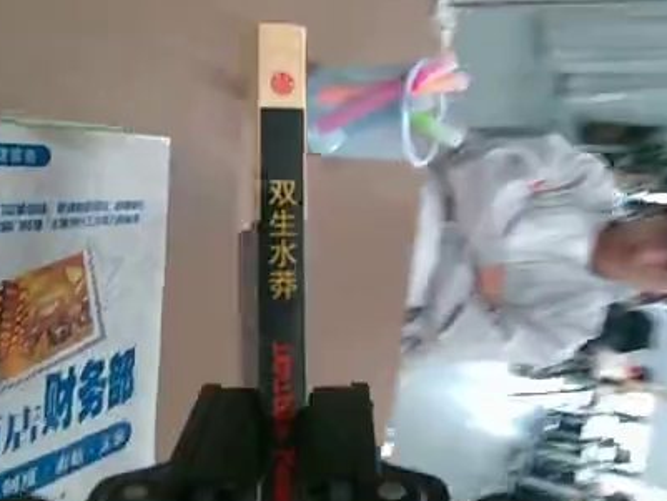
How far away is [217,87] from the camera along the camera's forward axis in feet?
1.438

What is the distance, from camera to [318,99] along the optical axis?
54.2 centimetres

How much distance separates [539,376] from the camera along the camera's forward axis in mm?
5900

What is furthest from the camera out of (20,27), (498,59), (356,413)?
(498,59)

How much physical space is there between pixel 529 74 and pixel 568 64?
0.570m

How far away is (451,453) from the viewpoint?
499.5cm

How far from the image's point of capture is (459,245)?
1175 millimetres

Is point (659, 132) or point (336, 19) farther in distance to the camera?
point (659, 132)

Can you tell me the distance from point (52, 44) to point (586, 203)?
1.126m

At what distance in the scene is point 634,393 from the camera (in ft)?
19.213

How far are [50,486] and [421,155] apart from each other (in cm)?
37.0

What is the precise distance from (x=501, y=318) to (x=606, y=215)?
0.990 ft

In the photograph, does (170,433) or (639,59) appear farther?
(639,59)

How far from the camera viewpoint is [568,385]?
19.199ft

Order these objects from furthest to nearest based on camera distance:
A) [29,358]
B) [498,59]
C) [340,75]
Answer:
1. [498,59]
2. [340,75]
3. [29,358]

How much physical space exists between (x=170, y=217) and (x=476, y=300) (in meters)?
0.870

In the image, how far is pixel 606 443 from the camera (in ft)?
19.159

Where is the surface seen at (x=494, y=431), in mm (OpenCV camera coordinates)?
(1376, 1541, 5593)

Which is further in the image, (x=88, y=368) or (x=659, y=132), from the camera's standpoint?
(x=659, y=132)

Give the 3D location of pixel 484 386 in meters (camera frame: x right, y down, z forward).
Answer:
(1.246, 1.117, 5.383)

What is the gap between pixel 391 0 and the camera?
2.220 feet

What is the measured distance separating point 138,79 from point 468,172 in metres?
0.855

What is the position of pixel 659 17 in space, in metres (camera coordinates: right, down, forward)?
(2.341, -1.675, 4.525)
